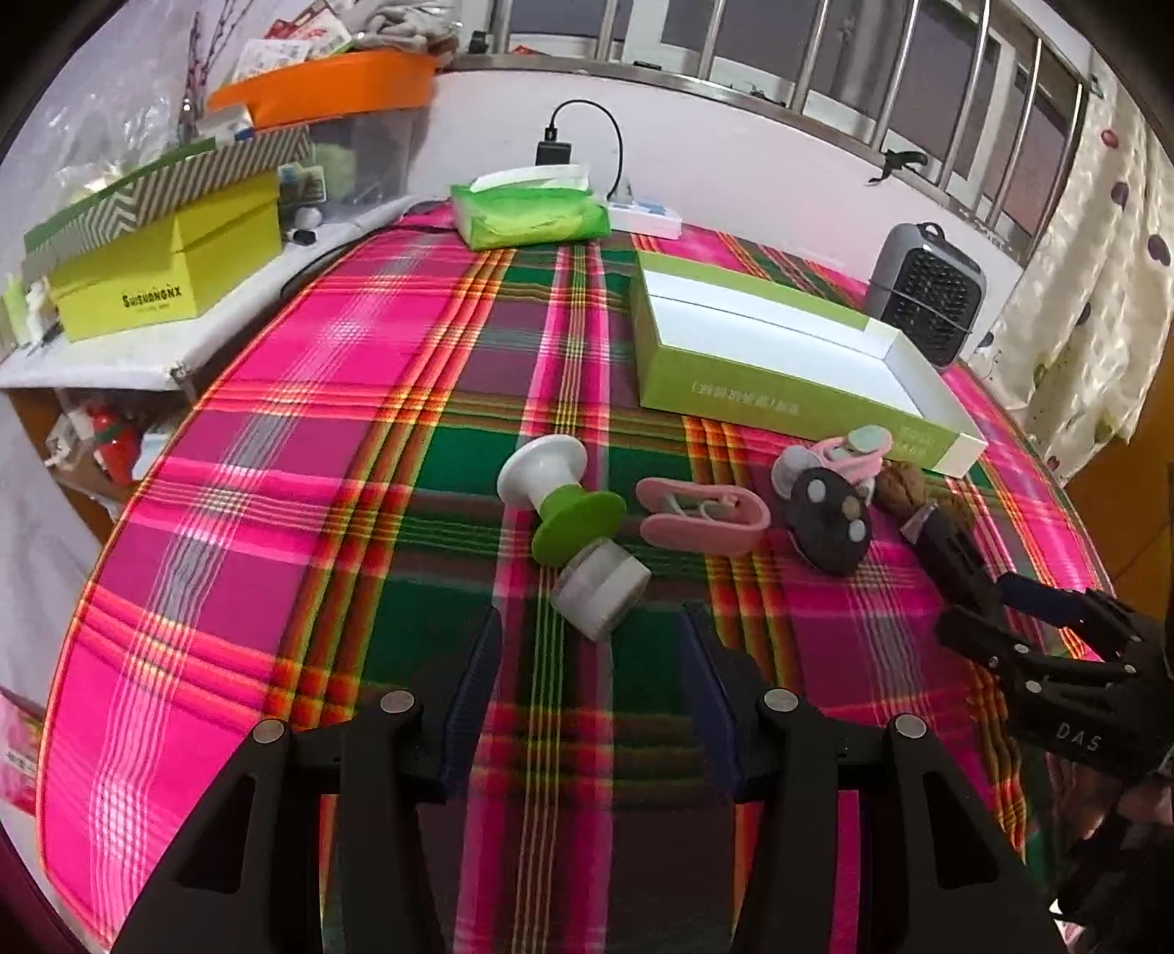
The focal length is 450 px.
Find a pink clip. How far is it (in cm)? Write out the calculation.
Location: (727, 525)
Edges: (698, 552), (705, 485)
Span in pixels = sqrt((705 - 698)**2 + (552 - 485)**2) = 67 px
Physical span ~ 2.5 cm
Depth = focal length * physical span / span in pixels = 450 * 2.5 / 67 = 16.8 cm
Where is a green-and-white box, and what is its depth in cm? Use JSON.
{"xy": [727, 346], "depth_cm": 27.4}
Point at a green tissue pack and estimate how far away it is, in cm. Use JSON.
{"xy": [544, 203], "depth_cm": 34.4}
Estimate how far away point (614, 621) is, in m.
0.13
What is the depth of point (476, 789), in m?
0.10
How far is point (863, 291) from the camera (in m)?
0.51
